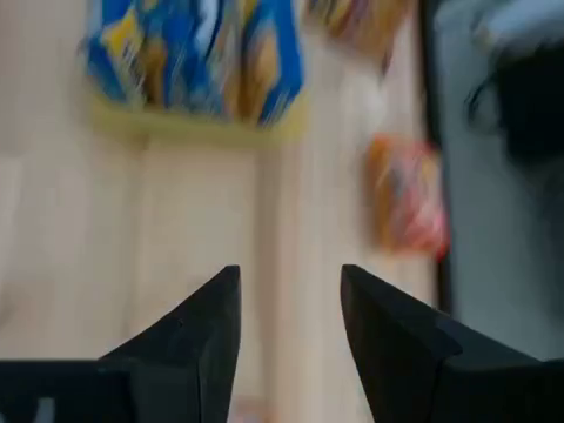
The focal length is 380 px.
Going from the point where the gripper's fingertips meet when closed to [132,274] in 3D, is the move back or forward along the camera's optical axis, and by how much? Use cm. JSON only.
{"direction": "forward", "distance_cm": 19.9}

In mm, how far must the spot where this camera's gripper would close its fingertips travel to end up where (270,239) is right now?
283

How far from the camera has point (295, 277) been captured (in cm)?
40.2

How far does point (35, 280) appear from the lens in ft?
0.880

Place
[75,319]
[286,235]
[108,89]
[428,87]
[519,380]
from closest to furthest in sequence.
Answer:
[519,380] < [108,89] < [75,319] < [286,235] < [428,87]

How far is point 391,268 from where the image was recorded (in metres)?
0.487

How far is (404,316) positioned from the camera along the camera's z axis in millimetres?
75

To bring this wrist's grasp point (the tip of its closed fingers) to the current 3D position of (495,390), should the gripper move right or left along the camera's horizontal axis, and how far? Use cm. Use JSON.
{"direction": "right", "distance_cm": 2.3}

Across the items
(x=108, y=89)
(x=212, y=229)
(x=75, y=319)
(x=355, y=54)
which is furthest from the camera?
(x=355, y=54)

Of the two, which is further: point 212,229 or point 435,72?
point 435,72

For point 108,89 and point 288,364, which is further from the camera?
point 288,364

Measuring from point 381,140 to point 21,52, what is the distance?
14.73 inches

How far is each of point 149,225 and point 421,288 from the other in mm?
363

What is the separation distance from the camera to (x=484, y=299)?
1980mm

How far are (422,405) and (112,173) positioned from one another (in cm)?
30.5

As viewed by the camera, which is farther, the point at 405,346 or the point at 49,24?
the point at 49,24

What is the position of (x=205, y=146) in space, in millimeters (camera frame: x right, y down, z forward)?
(-75, -63, 365)

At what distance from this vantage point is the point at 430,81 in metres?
0.575

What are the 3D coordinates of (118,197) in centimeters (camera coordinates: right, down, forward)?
(-13.8, -1.1, 31.1)

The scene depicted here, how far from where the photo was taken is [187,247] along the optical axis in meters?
0.339

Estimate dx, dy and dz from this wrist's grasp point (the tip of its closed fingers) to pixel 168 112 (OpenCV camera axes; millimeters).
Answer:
(-91, -96, 180)

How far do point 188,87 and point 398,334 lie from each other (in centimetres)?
23.7

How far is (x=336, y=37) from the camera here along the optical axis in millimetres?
495

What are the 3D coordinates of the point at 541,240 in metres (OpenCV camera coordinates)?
(1.548, 0.173, 2.360)

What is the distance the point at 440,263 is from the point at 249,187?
297 mm

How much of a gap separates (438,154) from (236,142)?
1.039 ft

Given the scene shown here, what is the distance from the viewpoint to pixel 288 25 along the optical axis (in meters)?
0.283
